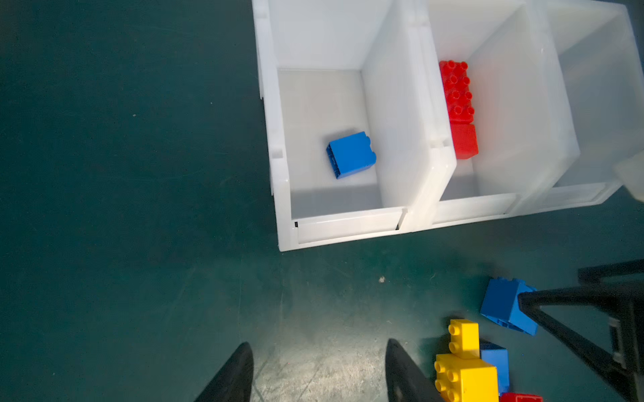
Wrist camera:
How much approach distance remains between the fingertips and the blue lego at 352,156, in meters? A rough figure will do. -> 0.15
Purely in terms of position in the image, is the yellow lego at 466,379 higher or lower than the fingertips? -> lower
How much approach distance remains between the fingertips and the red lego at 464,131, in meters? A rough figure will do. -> 0.19
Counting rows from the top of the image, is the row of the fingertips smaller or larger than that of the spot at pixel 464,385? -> smaller
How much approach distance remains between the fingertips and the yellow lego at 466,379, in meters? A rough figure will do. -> 0.05
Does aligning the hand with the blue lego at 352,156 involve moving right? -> yep
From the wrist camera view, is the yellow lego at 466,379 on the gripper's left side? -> nope
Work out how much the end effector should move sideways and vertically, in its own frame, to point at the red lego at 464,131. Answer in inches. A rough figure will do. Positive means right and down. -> [6, -2]
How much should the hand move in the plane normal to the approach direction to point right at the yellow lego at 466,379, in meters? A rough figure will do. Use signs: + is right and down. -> [0.13, 0.12]
